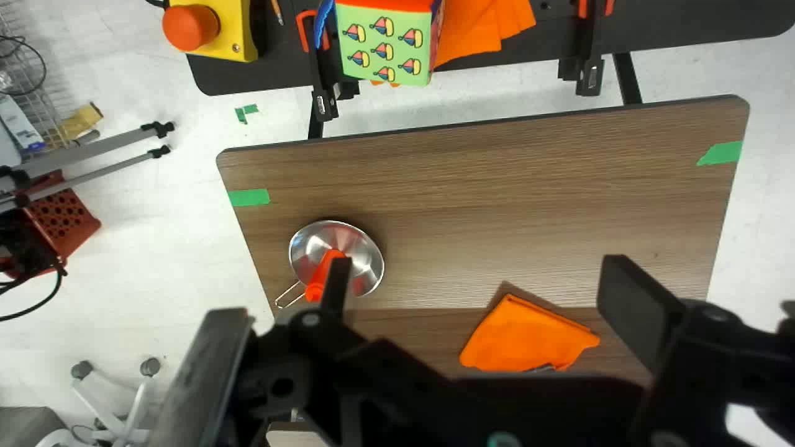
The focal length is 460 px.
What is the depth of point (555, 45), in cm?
53.8
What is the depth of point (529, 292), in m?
0.65
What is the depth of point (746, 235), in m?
1.20
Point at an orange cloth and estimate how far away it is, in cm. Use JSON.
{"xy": [523, 339], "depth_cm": 67.6}
